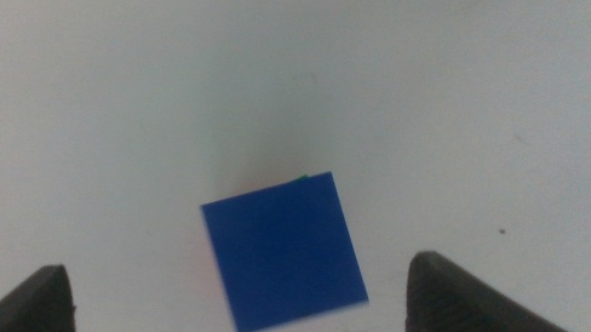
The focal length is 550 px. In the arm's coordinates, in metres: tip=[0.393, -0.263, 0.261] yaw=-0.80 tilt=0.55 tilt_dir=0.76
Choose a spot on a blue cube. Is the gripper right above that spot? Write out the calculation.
Blue cube: at (282, 251)
Spot straight below the gripper: (243, 277)
Gap right in the image: about 0.015 m
Gap up in the image: about 0.010 m
Image right, in the arm's axes = (cos(yaw), sin(yaw)) = (cos(-0.80), sin(-0.80)) = (0.697, -0.717)
Image up, in the arm's axes = (-sin(yaw), cos(yaw)) = (0.717, 0.697)
Move = gap right * image right + gap up * image up = 0.015 * (0.697, -0.717) + 0.010 * (0.717, 0.697) = (0.018, -0.004) m
New position = tip + move = (0.393, -0.263) + (0.018, -0.004) = (0.411, -0.267) m
Distance to move = sqrt(0.018^2 + (-0.004)^2) = 0.018 m
Lined up (within 0.02 m)? 0.018 < 0.02, so yes
